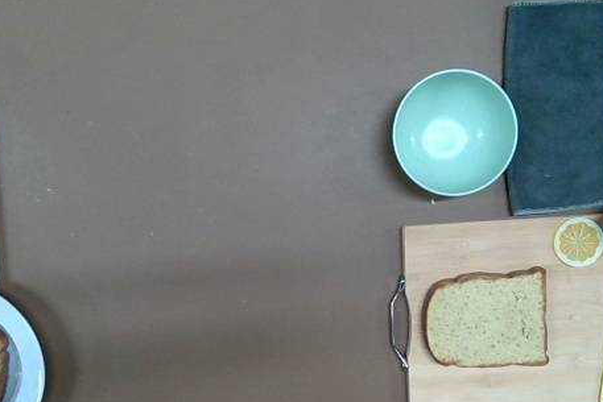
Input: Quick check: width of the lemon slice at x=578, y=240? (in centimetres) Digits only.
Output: 5.7
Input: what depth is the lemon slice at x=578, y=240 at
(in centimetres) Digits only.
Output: 59.1
